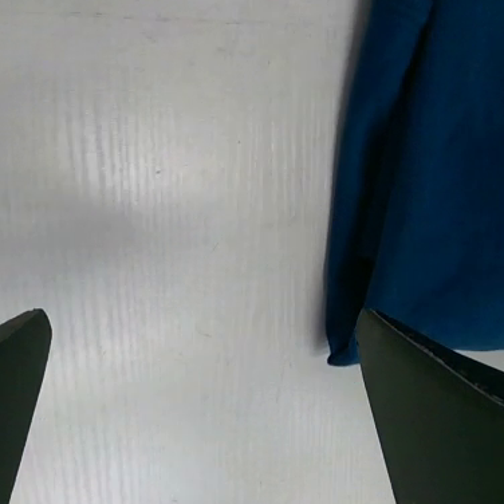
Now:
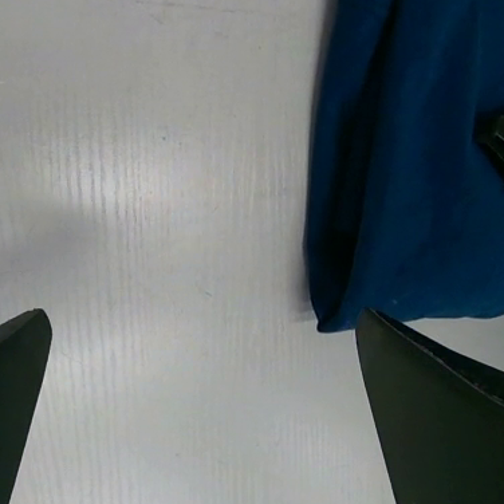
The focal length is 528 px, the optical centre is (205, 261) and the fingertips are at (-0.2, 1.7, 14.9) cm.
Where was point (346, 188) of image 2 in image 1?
[369, 215]
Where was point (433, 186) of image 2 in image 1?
[467, 212]
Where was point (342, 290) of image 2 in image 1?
[355, 316]
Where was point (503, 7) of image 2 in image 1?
out of view
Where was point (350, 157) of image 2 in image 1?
[376, 181]
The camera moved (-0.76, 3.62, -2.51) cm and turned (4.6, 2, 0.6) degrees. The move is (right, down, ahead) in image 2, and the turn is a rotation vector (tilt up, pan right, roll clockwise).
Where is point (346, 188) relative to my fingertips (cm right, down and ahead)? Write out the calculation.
Match in image 1: (369, 215)
Lens distortion: small
Corrected for the turn = (369, 215) rotated by (-4.6, -2, -0.6) degrees = (348, 256)
Parallax in y = 256 - 188 = 68 px
Pixels from centre = 256 - 261 = -5 px
Depth = (focal length · move down - pixels from centre · move ahead) / parallax = (528 · 3.62 - (-5) · (-2.51)) / 68 = (1911.36 - 12.55) / 68 = 1898.81 / 68 = 27.9 cm
Right of the camera = (x - centre x) · depth / focal length = (346 - 205) · 27.9 / 528 = 7.5 cm
Down from the camera = (y - centre y) · depth / focal length = (188 - 261) · 27.9 / 528 = -3.9 cm
Offset = (right, down, depth) - fingertips = (7.5, -3.9, 27.9) - (-0.2, 1.7, 14.9) = (7.7, -5.6, 13.0) cm
If I closed now, would that point be between the fingertips? no
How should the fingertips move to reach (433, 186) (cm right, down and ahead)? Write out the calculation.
Match in image 1: (467, 212)
Lens distortion: small
Corrected for the turn = (467, 212) rotated by (-4.6, -2, -0.6) degrees = (443, 252)
Parallax in y = 252 - 186 = 66 px
Pixels from centre = 252 - 261 = -9 px
Depth = (focal length · move down - pixels from centre · move ahead) / parallax = (528 · 3.62 - (-9) · (-2.51)) / 66 = (1911.36 - 22.59) / 66 = 1888.77 / 66 = 28.6 cm
Right of the camera = (x - centre x) · depth / focal length = (433 - 205) · 28.6 / 528 = 12.3 cm
Down from the camera = (y - centre y) · depth / focal length = (186 - 261) · 28.6 / 528 = -4.1 cm
Offset = (right, down, depth) - fingertips = (12.3, -4.1, 28.6) - (-0.2, 1.7, 14.9) = (12.5, -5.8, 13.7) cm
If I closed now, would that point be between the fingertips? no
